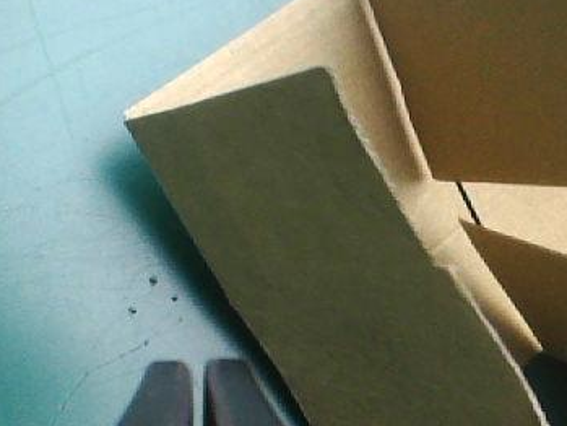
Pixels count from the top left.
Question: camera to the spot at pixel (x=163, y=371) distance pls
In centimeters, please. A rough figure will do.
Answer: about 11cm

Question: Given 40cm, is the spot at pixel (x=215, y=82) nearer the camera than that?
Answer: yes

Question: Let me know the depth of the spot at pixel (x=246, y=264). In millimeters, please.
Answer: about 270mm

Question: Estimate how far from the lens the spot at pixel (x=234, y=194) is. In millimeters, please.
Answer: about 247mm

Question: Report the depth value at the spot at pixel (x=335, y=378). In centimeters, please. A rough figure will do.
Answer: about 27cm

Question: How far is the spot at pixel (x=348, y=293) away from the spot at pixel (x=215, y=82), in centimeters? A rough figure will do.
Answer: about 10cm

